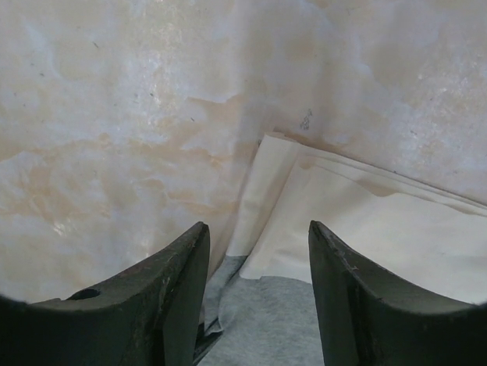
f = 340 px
Q1. Distance of the grey cloth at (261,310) from the lens?
A1. Around 210 mm

